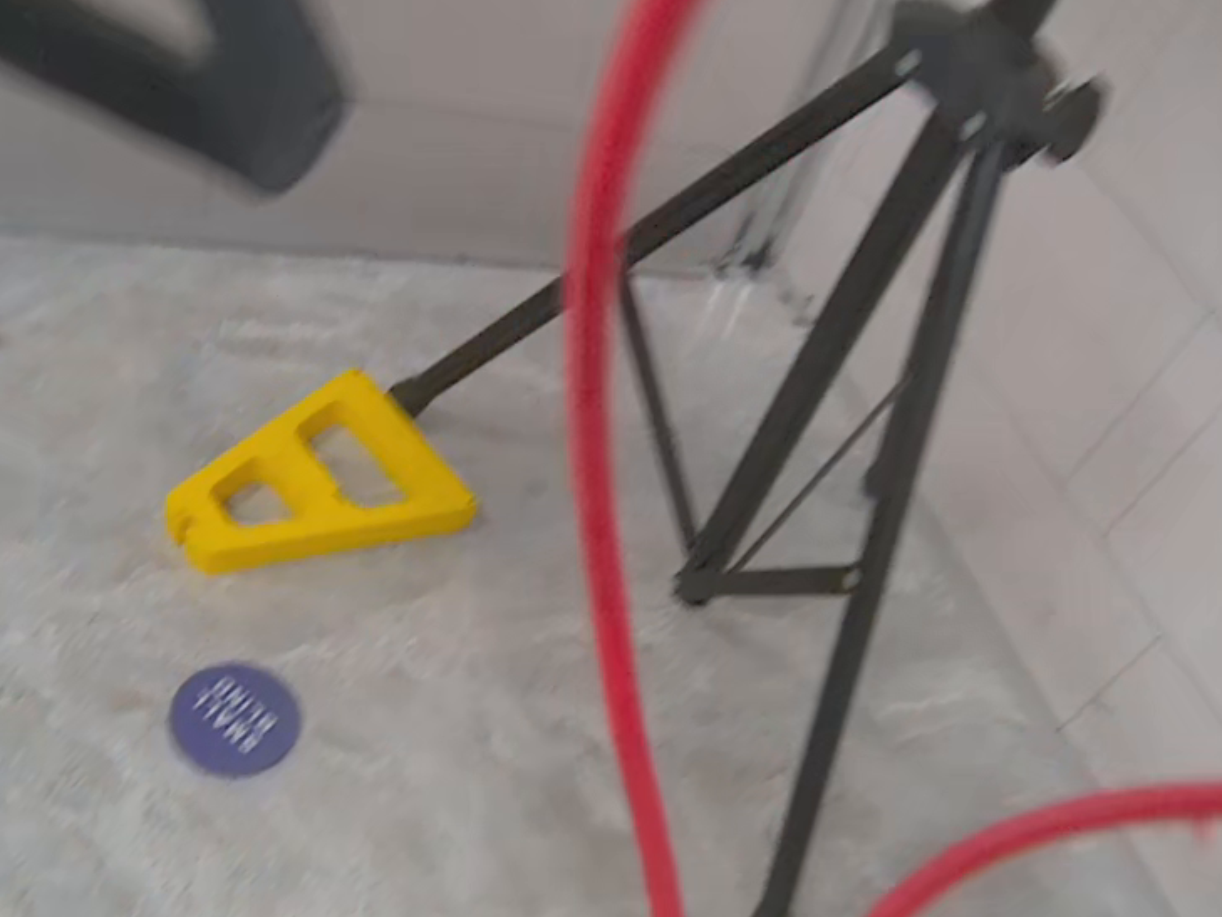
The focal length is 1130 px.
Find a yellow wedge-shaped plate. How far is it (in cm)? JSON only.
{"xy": [326, 522], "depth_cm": 51.6}
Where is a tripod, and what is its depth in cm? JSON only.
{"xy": [1008, 116], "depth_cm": 36.6}
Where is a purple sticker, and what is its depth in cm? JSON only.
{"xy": [237, 709], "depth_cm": 46.0}
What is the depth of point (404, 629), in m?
0.517
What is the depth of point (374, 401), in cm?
57.5
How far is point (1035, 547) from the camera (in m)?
0.669
